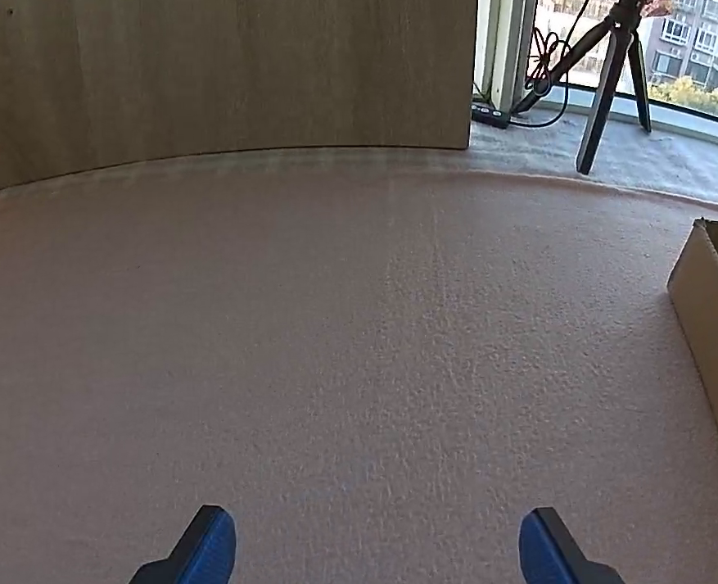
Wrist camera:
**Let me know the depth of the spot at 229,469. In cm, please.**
23.6 cm from the camera.

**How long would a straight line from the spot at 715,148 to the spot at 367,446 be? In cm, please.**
It comes to 61.9 cm.

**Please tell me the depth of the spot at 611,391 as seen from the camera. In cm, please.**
Estimated at 26.3 cm.

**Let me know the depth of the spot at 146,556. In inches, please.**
Depth: 7.9 in.

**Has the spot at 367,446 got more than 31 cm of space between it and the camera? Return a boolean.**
false

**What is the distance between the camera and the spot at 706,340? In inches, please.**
Around 10.3 in.

